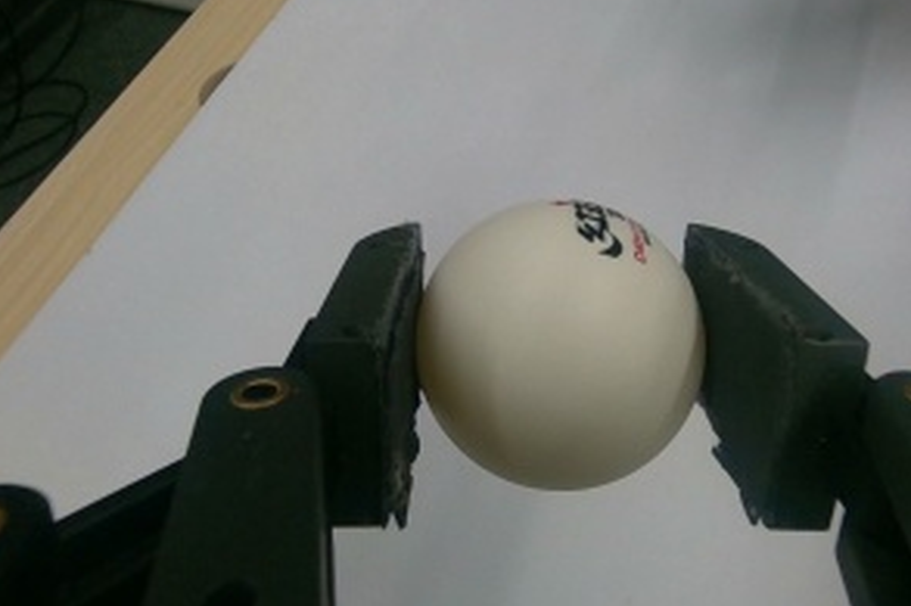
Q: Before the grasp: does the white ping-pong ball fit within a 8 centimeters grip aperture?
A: Yes.
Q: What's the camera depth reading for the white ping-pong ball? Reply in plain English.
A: From the lens, the white ping-pong ball is about 6.9 centimeters away.
